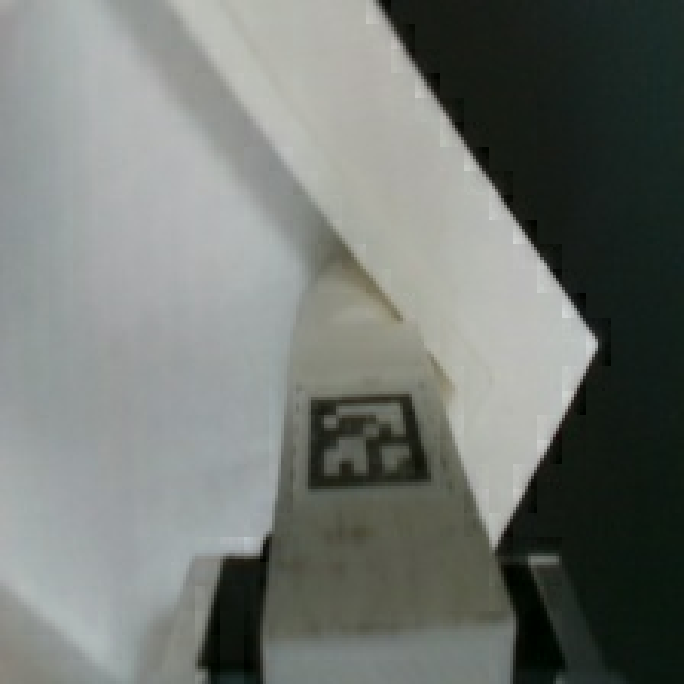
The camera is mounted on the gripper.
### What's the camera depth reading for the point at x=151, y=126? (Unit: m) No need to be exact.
0.14m

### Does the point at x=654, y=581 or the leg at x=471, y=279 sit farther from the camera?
the point at x=654, y=581

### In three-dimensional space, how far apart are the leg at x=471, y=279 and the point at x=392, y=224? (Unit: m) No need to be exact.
0.02m

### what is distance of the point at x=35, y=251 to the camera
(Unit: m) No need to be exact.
0.14m

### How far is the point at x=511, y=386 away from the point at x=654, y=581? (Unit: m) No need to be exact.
0.10m

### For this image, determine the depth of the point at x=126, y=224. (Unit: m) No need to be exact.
0.14m

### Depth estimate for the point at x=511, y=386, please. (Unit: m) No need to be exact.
0.13m

